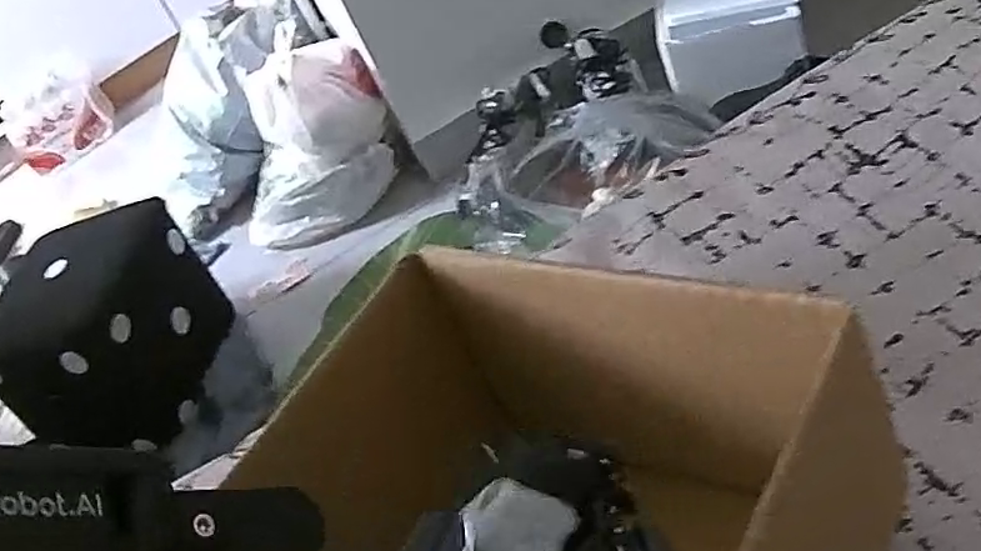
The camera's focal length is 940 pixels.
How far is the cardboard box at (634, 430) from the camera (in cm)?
26.3
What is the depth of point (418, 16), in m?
1.25
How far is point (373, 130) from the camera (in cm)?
131.7
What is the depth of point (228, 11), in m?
1.49
